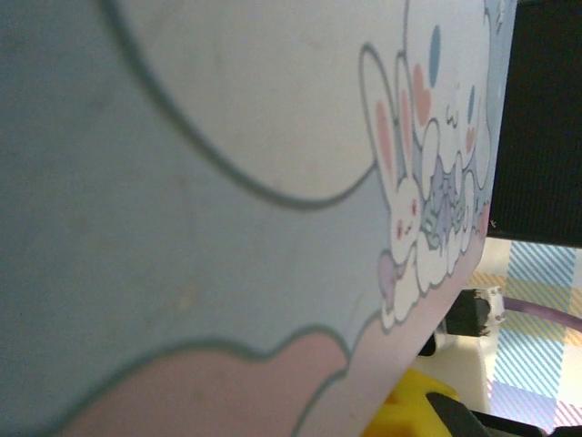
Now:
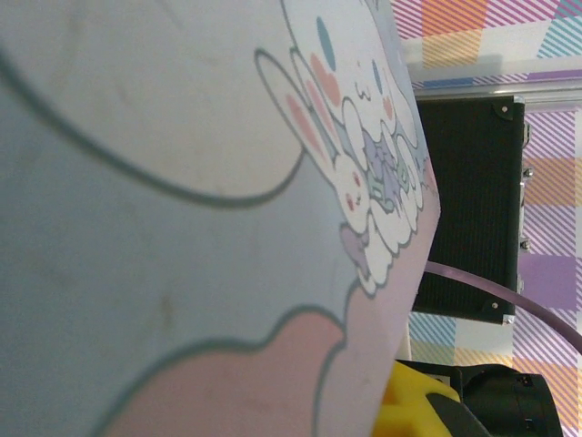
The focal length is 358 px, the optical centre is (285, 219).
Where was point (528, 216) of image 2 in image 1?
out of view
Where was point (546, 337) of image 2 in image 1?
out of view
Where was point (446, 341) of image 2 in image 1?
[561, 281]
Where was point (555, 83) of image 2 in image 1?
out of view
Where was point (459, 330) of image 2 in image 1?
[579, 270]
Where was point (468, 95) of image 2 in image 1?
out of view
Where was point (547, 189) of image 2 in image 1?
out of view
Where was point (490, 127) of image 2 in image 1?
out of view
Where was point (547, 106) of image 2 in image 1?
out of view
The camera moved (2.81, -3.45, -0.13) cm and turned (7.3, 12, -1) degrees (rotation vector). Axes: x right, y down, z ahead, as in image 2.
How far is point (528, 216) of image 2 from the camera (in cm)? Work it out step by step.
In image 1: out of view, so can't triangulate
Depth ≈ 62.5 cm
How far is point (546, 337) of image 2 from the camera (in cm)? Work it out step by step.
In image 1: out of view, so can't triangulate
Depth ≈ 57.5 cm
